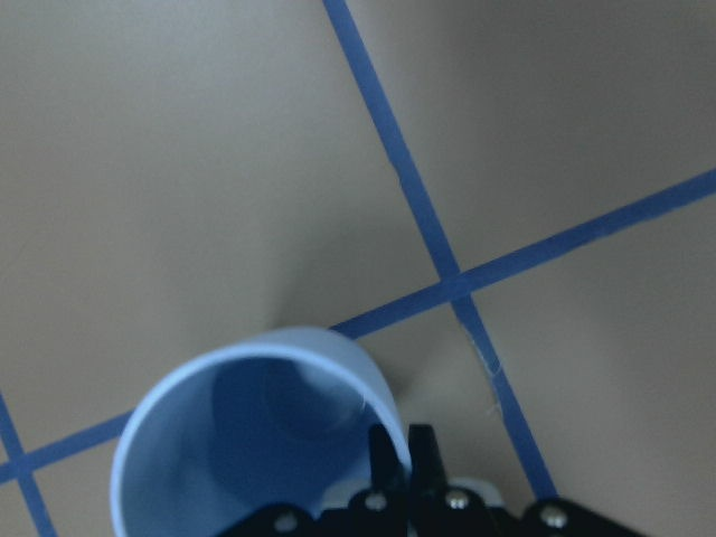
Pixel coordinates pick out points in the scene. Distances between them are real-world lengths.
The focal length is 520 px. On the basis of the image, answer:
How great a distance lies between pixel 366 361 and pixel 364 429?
1.28 inches

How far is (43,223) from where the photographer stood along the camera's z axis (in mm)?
256

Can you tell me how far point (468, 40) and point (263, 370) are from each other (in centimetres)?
17.2

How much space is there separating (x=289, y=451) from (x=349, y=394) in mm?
35

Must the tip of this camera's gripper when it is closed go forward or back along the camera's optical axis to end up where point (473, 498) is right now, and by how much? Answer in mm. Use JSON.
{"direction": "back", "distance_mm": 47}

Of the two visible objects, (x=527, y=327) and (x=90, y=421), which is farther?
(x=90, y=421)

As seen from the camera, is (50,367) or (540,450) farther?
(50,367)

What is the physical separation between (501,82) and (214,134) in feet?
0.437

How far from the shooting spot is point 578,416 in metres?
0.229

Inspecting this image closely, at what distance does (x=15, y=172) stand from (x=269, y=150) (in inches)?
5.14

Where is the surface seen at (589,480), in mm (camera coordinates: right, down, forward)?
(101, 93, 230)

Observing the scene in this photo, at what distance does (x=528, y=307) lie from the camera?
0.230m

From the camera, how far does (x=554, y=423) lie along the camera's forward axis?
23.1cm

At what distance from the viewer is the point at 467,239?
0.759 feet

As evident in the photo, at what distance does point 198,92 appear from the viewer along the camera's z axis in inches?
9.62

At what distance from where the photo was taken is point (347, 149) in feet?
0.776

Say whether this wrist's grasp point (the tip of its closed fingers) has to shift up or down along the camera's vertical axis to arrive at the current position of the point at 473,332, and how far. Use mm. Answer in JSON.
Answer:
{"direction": "up", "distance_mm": 29}

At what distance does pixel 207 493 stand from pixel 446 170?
161 millimetres

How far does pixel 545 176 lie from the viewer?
0.744 feet

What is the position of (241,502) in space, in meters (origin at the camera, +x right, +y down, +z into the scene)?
(-0.043, 0.083, 0.185)

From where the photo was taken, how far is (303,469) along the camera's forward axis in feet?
0.706

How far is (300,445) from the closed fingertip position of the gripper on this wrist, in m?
0.082

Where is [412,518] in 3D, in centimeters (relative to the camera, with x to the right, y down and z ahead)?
(1.1, 5.3, 11.1)

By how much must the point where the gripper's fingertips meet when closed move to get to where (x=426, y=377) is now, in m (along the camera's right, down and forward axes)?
(0.018, -0.009, 0.076)

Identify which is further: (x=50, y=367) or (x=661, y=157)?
(x=50, y=367)
